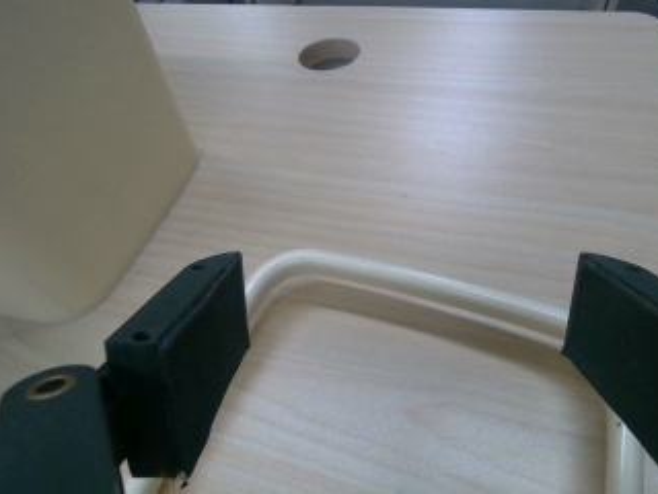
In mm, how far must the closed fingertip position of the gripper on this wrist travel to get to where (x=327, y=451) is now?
98

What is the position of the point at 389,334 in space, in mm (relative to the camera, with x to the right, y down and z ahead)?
(28, 39, 199)

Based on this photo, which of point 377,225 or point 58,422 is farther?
point 377,225

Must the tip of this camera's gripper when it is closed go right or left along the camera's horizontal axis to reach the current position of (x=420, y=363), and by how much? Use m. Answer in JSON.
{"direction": "right", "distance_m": 0.021}

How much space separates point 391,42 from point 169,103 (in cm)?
19.1

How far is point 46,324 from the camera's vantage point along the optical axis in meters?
0.24

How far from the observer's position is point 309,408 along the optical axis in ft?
0.61

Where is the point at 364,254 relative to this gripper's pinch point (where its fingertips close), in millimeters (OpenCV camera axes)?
(1, -3, 118)

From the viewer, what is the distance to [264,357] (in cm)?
20.4

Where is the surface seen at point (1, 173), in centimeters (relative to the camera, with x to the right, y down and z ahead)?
(-12.3, -2.8, 17.9)

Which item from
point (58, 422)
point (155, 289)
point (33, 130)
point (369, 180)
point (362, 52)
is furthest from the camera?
point (362, 52)

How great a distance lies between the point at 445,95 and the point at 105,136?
209 mm

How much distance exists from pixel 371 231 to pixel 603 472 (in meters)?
0.14

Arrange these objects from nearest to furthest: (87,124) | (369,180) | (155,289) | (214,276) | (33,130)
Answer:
(214,276), (33,130), (87,124), (155,289), (369,180)

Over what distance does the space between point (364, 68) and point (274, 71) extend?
7.2cm

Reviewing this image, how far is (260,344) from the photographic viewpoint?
0.21m

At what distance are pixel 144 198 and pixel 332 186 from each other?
10.3cm

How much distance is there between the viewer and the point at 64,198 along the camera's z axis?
20.5 cm

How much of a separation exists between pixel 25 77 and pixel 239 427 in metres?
0.16

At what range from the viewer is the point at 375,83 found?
1.060 ft

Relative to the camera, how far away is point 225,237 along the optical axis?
252 mm

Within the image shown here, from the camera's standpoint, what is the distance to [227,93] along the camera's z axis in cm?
34.5

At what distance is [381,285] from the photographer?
19.9 centimetres

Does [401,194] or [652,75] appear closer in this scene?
[401,194]

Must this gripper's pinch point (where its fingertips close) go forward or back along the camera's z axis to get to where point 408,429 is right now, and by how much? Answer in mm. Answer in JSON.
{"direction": "forward", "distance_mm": 62}

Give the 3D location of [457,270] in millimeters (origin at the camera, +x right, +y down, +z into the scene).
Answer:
(63, 12, 213)

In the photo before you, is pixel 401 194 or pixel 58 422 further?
pixel 401 194
